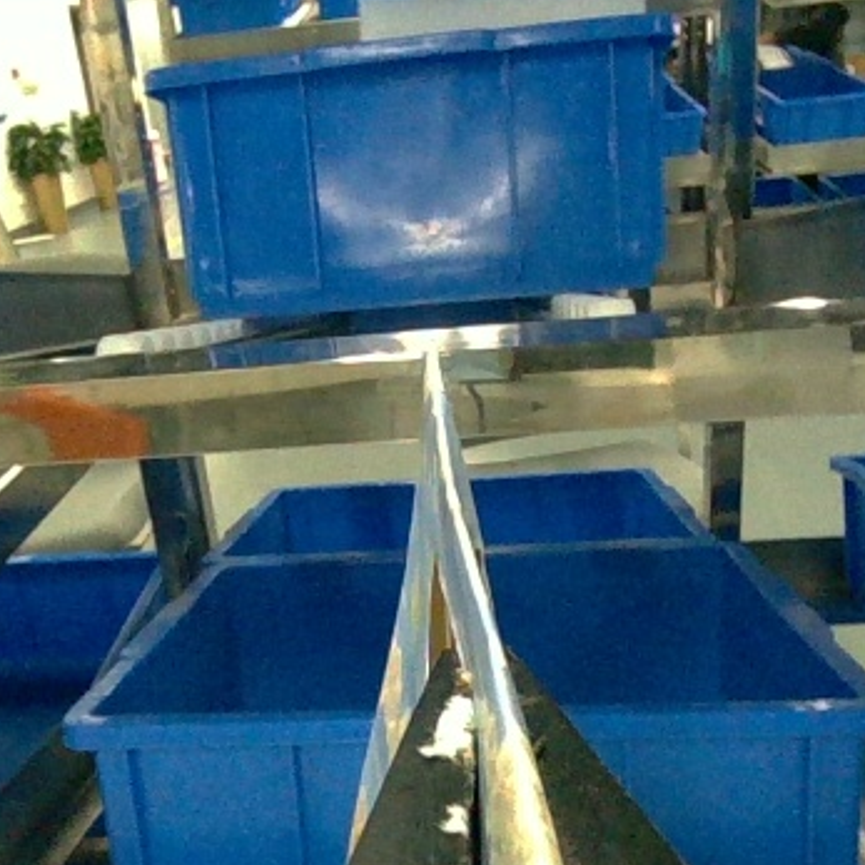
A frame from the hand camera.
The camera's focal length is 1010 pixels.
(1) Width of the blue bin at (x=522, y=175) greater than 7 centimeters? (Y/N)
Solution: Y
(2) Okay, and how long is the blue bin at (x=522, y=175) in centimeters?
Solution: 32.4 centimeters
